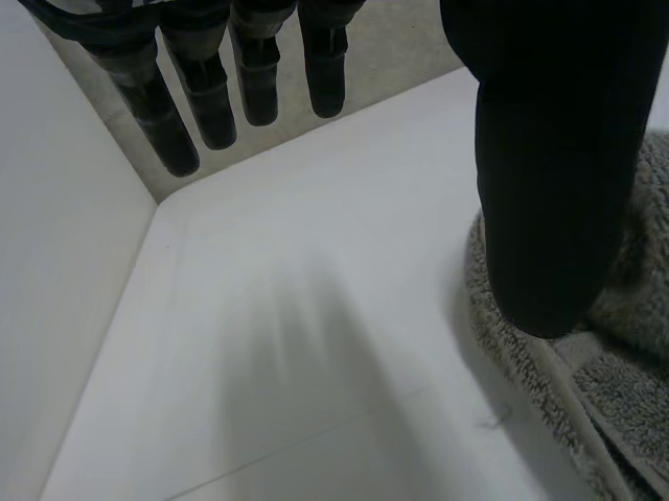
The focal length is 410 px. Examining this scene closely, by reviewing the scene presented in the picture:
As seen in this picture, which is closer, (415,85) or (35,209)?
(35,209)

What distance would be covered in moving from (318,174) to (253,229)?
115 mm

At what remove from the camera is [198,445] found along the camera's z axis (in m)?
0.233

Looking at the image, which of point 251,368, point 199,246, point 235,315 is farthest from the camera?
point 199,246

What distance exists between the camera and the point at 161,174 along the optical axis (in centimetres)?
65.6

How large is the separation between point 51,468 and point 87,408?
4.1 centimetres

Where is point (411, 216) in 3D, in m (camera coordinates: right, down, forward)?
(0.065, -0.032, 0.350)

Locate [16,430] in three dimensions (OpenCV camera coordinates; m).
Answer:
(-0.200, 0.111, 0.255)

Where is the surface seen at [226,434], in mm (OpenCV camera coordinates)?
(-62, 103, 231)

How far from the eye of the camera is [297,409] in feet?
0.746

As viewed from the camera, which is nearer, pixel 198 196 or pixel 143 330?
pixel 143 330

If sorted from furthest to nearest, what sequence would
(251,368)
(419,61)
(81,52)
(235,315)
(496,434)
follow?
(419,61), (81,52), (235,315), (251,368), (496,434)

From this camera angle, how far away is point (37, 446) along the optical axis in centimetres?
26.4

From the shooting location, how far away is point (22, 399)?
0.269m

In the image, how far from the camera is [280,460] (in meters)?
0.206

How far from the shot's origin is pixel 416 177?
405mm

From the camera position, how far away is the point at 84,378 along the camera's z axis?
12.94 inches

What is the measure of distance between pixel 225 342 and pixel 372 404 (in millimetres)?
133

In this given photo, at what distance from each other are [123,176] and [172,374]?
1.271 ft

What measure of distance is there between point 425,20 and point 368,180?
356 mm

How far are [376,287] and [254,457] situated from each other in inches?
5.23

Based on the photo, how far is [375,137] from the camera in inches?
21.18

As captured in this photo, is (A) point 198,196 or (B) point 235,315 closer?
(B) point 235,315
